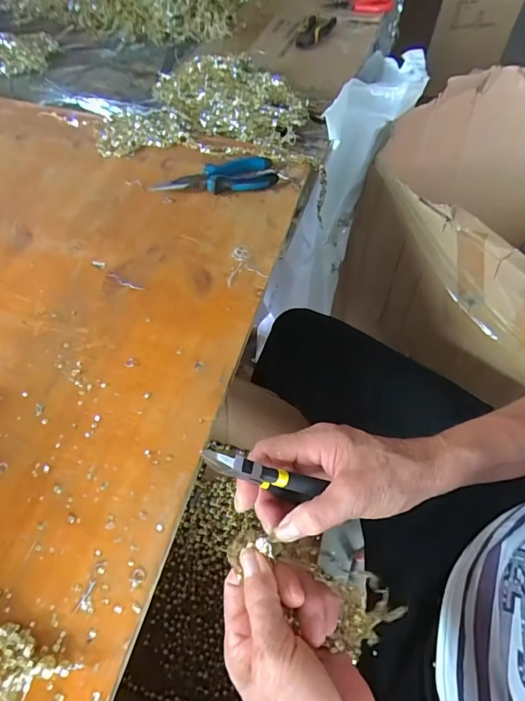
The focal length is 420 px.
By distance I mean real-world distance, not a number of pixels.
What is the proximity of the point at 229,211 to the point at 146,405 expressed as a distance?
0.868 feet

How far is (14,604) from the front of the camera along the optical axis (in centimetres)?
28.7

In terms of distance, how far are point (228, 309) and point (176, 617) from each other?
0.63 m

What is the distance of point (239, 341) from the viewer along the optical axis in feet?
1.33

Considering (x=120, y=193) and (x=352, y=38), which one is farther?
(x=352, y=38)

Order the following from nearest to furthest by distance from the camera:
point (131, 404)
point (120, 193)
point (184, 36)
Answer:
1. point (131, 404)
2. point (120, 193)
3. point (184, 36)

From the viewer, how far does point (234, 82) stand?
0.61m

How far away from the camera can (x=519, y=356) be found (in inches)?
21.46

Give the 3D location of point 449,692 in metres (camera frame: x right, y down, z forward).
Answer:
(0.135, 0.246, 0.304)

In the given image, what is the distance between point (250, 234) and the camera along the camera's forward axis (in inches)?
19.39

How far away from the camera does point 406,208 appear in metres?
0.64

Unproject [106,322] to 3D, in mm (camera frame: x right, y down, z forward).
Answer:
(-153, -27, 414)

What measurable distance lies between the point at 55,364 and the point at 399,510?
31.5 centimetres

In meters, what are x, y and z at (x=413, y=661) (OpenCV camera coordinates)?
(0.125, 0.257, 0.349)

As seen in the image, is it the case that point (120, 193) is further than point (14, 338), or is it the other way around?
point (120, 193)

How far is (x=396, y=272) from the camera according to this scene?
2.327 ft

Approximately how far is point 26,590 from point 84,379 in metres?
0.17

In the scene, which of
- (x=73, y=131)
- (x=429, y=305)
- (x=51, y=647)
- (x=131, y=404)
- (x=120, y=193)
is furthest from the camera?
(x=429, y=305)

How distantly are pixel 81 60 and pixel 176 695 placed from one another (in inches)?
42.88

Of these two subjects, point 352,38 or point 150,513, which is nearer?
point 150,513

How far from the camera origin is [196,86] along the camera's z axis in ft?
1.99

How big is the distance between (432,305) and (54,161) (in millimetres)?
566

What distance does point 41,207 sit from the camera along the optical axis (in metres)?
0.50
